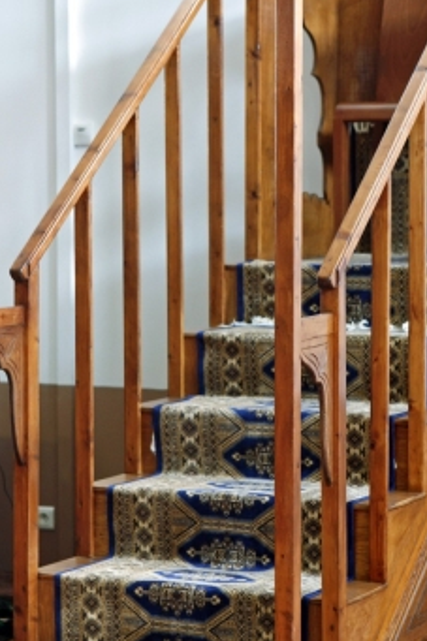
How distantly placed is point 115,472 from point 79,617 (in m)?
1.92

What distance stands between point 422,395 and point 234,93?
195 centimetres

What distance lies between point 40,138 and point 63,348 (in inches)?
31.9

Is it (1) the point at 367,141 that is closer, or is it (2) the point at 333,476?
(2) the point at 333,476

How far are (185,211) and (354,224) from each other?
217 cm

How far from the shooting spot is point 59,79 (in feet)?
20.0

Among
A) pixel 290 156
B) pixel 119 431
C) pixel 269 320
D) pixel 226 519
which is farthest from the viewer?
pixel 119 431

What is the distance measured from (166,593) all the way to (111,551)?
16.0 inches

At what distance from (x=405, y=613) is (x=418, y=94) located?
1343 mm

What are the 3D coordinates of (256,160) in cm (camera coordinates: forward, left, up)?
(549, -15, 55)

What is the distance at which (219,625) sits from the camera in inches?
157

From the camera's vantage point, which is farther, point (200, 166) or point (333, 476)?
point (200, 166)

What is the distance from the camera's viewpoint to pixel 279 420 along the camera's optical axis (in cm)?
357

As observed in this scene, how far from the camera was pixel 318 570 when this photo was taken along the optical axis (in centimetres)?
412

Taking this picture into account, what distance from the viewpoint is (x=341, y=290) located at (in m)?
3.76

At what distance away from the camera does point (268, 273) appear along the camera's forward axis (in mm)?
5167

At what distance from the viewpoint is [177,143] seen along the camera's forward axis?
4953 millimetres

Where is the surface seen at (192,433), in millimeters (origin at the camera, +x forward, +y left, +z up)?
(4583, 59, -320)

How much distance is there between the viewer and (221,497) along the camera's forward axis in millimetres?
4232

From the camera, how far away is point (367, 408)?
14.4 feet

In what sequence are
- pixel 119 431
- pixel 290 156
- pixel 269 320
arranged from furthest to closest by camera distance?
pixel 119 431 → pixel 269 320 → pixel 290 156

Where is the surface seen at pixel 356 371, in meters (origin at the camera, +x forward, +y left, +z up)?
(4.62, -0.41, -0.15)

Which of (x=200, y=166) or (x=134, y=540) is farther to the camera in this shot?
(x=200, y=166)
